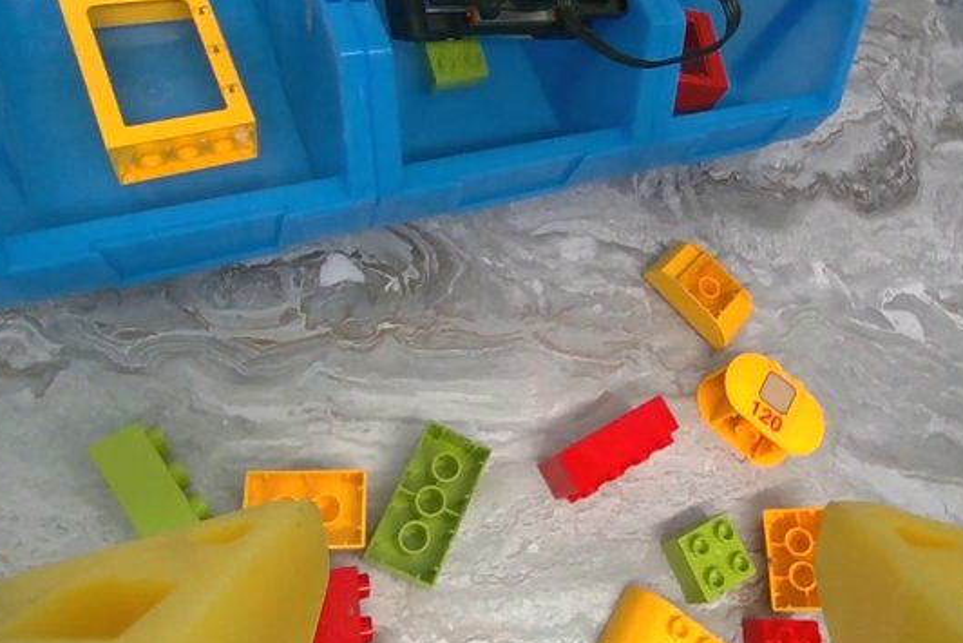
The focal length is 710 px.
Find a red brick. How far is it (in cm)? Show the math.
Location: (607, 448)
Opposite edges: (548, 488), (673, 415)
Span in the image = √((673 - 548)² + (488 - 415)²) = 145 px
True span ≈ 7.0 cm
Distance from the camera = focal length × true span / span in the image = 710 × 7.0 / 145 = 34.3 cm
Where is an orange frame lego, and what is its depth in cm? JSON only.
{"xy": [154, 76], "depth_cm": 36.1}
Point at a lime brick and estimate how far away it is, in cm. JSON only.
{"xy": [429, 502], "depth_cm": 31.1}
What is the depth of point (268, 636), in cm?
7.8
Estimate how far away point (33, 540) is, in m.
0.27
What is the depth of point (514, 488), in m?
0.34
